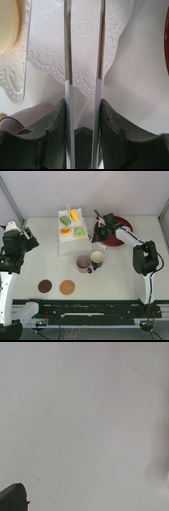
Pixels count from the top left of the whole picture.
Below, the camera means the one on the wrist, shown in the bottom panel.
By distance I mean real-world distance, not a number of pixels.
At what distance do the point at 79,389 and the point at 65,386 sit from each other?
0.058ft

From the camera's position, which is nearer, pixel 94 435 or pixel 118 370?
pixel 94 435

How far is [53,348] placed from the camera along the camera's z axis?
496mm

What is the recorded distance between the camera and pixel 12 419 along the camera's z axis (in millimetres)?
461

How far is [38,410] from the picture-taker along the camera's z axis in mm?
469

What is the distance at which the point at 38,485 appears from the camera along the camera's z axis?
44.2cm

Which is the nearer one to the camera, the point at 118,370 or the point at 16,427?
the point at 16,427

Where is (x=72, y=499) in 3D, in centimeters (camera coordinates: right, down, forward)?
(-1.4, 9.0, 44.2)

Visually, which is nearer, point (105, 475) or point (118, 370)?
point (105, 475)

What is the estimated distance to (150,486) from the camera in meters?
0.458

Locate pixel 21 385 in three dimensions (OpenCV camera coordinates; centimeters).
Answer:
(-7.9, -5.2, 47.6)

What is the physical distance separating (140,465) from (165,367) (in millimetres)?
148

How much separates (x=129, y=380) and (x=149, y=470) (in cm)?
12.7

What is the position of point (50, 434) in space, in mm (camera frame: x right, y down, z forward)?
(-41, 10, 462)

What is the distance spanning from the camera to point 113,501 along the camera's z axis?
1.466 ft

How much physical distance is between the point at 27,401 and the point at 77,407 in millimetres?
64

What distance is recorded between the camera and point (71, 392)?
18.95 inches

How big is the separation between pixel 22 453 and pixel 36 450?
1.8 centimetres

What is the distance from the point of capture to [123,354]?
508 mm

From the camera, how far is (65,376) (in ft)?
1.599

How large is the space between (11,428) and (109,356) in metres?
0.166
